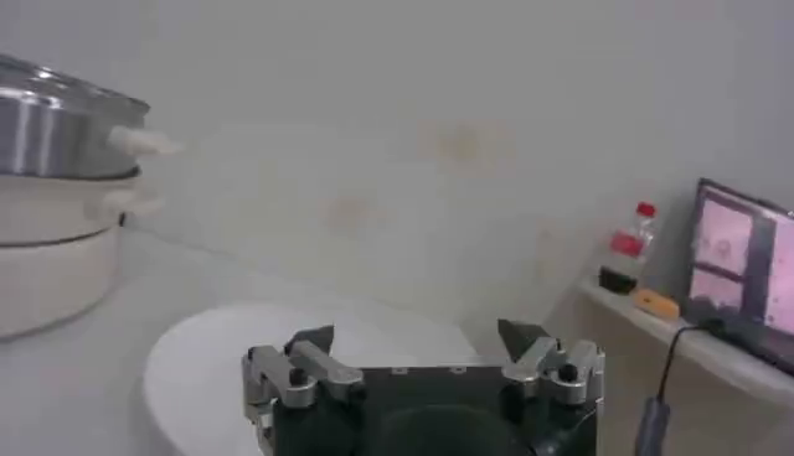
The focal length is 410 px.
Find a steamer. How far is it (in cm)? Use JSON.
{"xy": [56, 198], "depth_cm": 33.1}
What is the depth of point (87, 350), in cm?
36.6
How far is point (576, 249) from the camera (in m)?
0.760
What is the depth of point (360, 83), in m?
0.663
